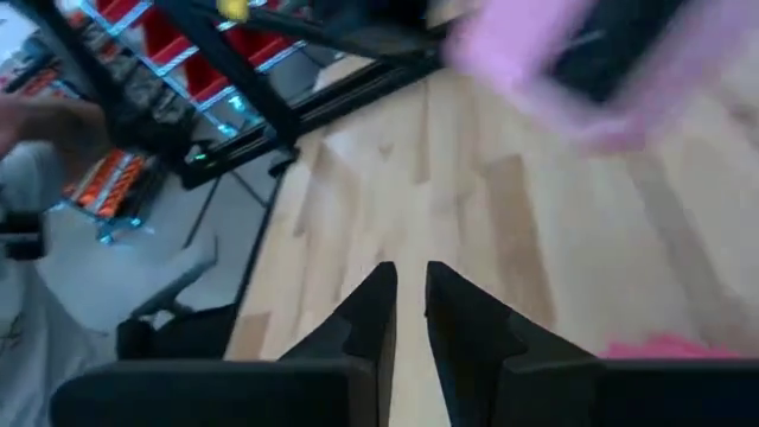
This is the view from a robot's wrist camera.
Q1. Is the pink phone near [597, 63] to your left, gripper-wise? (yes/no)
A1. No.

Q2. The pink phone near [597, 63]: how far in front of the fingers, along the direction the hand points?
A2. ~1.4 cm.

